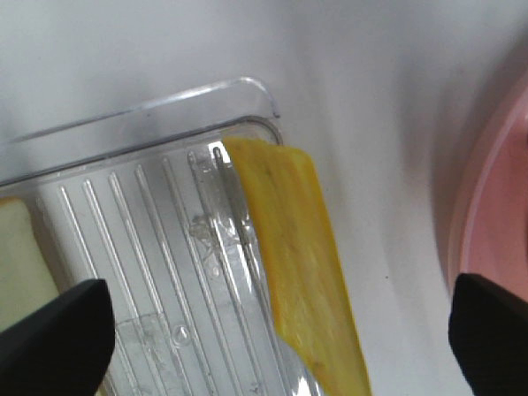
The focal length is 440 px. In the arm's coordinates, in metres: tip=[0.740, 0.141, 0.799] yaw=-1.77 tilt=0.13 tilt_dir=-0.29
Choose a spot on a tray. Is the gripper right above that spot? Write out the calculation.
Tray: at (133, 194)
Going straight down, the gripper lands at: (277, 244)
Error right in the picture: about -0.059 m
Error up in the picture: about 0.016 m
Picture right, in the arm's axes = (cos(yaw), sin(yaw)) = (cos(-1.77), sin(-1.77)) = (-0.198, -0.980)
Picture up, in the arm's axes = (-sin(yaw), cos(yaw)) = (0.980, -0.198)
Move = error right * picture right + error up * picture up = -0.059 * (-0.198, -0.980) + 0.016 * (0.980, -0.198) = (0.027, 0.055) m
Goal = tip + move = (0.740, 0.141) + (0.027, 0.055) = (0.767, 0.196) m
Length of the move = sqrt(0.027^2 + 0.055^2) = 0.061 m
Lined up (within 0.02 m)? 0.061 >= 0.02, so no
